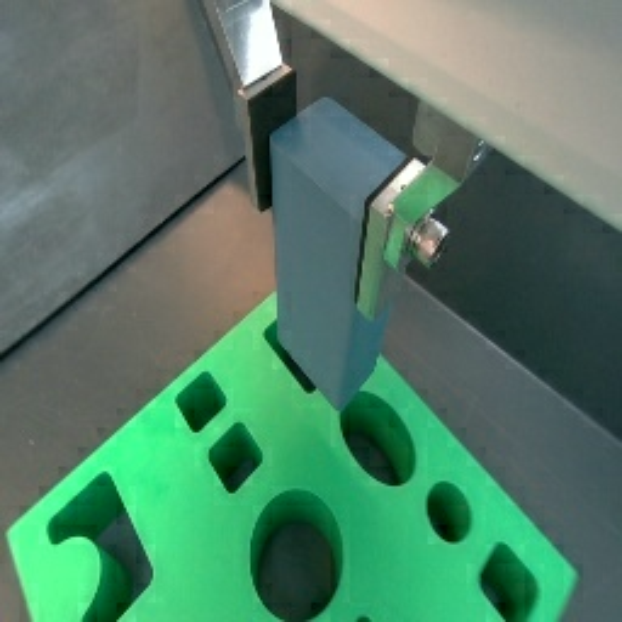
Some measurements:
Q: Compare the spot at pixel (504, 239) with the spot at pixel (166, 69): which one is closer to the camera? Reply in plain English.
A: Between the spot at pixel (504, 239) and the spot at pixel (166, 69), the lens is nearest to the spot at pixel (504, 239).
Q: Report the depth value at the spot at pixel (526, 334). Reply in plain English.
A: The camera is separated from the spot at pixel (526, 334) by 31.5 centimeters.
Q: depth from camera for the spot at pixel (49, 465)
Reply in plain English.
A: From the lens, the spot at pixel (49, 465) is about 28.2 centimeters away.
Q: Of the spot at pixel (100, 397) and the spot at pixel (419, 200), which sits deeper in the scene? Reply in plain English.
A: Depth comparison of the spot at pixel (100, 397) and the spot at pixel (419, 200): the farther is the spot at pixel (100, 397).
